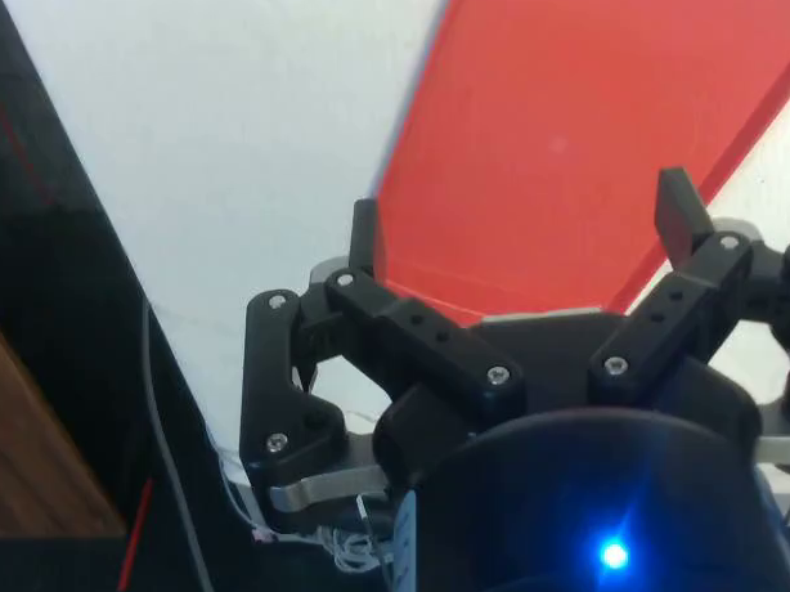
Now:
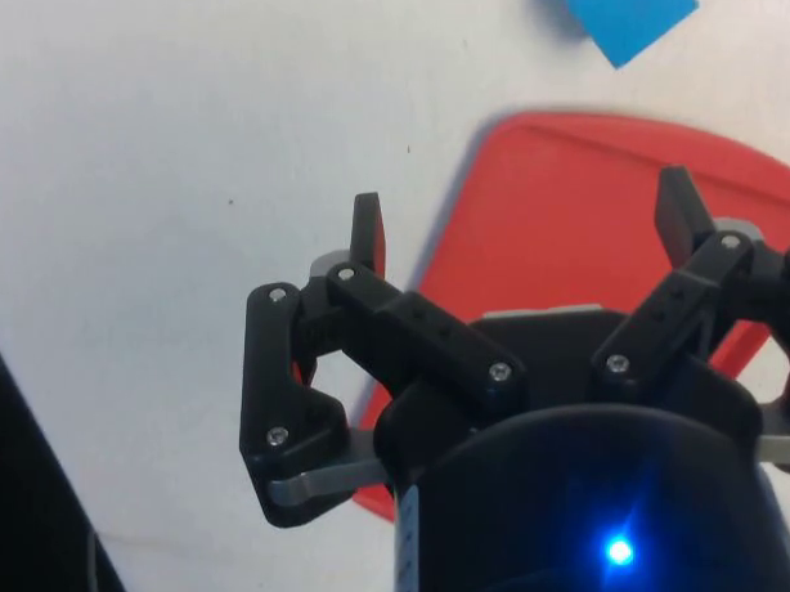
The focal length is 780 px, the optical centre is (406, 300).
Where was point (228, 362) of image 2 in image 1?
[256, 135]
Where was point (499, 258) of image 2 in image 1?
[507, 33]
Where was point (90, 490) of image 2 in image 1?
[141, 259]
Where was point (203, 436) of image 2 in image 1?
[237, 211]
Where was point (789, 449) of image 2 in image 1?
on the gripper
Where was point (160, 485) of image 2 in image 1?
[201, 258]
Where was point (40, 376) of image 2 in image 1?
[93, 140]
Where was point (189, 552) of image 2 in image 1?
[229, 327]
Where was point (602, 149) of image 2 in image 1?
out of view
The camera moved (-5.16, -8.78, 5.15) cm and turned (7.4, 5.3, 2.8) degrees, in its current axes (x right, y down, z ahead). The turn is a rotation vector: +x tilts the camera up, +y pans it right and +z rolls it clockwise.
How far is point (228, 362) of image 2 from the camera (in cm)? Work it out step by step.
Match in image 1: (256, 135)
Lens distortion: small
With the camera's turn undone = (256, 135) rotated by (-7.4, -5.3, -2.8) degrees = (177, 245)
Disparity in y = 245 - 362 = -117 px
Pixels from centre = 245 - 300 = -55 px
Depth = (focal length · move down - pixels from centre · move ahead) / disparity = (780 · (-8.78) - (-55) · 5.15) / (-117) = (-6848.4 - (-283.25)) / (-117) = -6565.15 / (-117) = 56.1 cm
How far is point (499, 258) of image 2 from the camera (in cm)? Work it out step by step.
Match in image 1: (507, 33)
Lens distortion: small
With the camera's turn undone = (507, 33) rotated by (-7.4, -5.3, -2.8) degrees = (422, 140)
Disparity in y = 140 - 258 = -118 px
Pixels from centre = 140 - 300 = -160 px
Depth = (focal length · move down - pixels from centre · move ahead) / disparity = (780 · (-8.78) - (-160) · 5.15) / (-118) = (-6848.4 - (-824)) / (-118) = -6024.4 / (-118) = 51.1 cm
